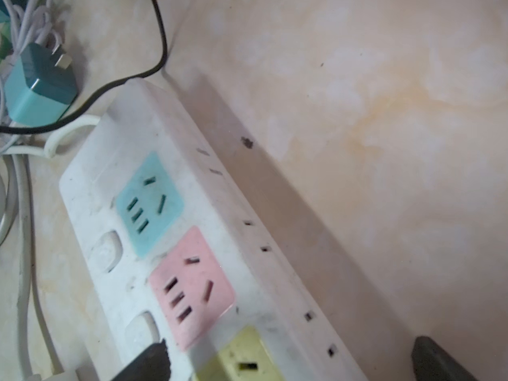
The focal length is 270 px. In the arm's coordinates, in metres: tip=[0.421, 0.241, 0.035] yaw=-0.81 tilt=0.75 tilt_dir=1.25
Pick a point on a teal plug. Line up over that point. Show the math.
Teal plug: at (41, 88)
Where the gripper would land: (286, 354)
Gap right in the picture ≈ -0.195 m
Gap up in the picture ≈ 0.143 m
Picture right, in the arm's axes = (cos(yaw), sin(yaw)) = (cos(-0.81), sin(-0.81)) = (0.689, -0.724)
Picture up, in the arm's axes = (-sin(yaw), cos(yaw)) = (0.724, 0.689)
Move = gap right × picture right + gap up × picture up = -0.195 × (0.689, -0.724) + 0.143 × (0.724, 0.689) = (-0.031, 0.240) m
Target = tip + move = (0.421, 0.241) + (-0.031, 0.240) = (0.390, 0.481) m
Length of the move = √((-0.031)² + 0.240²) = 0.242 m
Lined up to begin with (within 0.02 m)? 0.242 ≥ 0.02, so no
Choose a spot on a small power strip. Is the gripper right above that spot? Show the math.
Small power strip: at (197, 283)
Where the gripper would land: (286, 354)
Gap right in the picture ≈ -0.034 m
Gap up in the picture ≈ 0.023 m
Picture right, in the arm's axes = (cos(yaw), sin(yaw)) = (cos(-0.81), sin(-0.81)) = (0.689, -0.724)
Picture up, in the arm's axes = (-sin(yaw), cos(yaw)) = (0.724, 0.689)
Move = gap right × picture right + gap up × picture up = -0.034 × (0.689, -0.724) + 0.023 × (0.724, 0.689) = (-0.007, 0.040) m
Target = tip + move = (0.421, 0.241) + (-0.007, 0.040) = (0.414, 0.281) m
Length of the move = √((-0.007)² + 0.040²) = 0.041 m
Lined up (within 0.02 m)? 0.041 ≥ 0.02, so no
